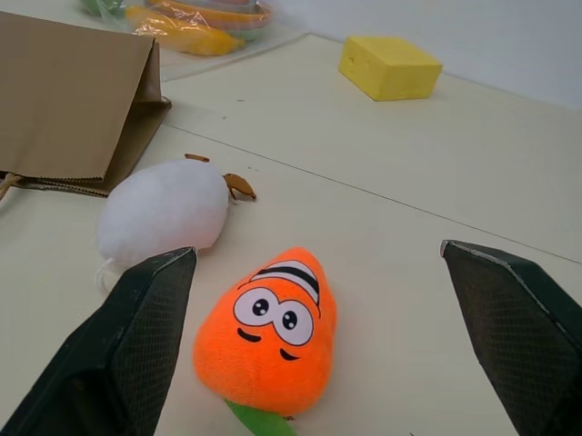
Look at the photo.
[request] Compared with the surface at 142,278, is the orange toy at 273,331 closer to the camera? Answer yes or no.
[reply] no
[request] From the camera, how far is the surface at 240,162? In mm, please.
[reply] about 310 mm
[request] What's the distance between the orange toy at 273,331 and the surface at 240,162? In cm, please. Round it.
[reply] about 19 cm
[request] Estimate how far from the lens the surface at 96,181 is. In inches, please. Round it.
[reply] about 10 in
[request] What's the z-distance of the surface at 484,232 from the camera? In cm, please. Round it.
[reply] about 30 cm
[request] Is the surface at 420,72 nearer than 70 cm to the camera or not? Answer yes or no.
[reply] yes
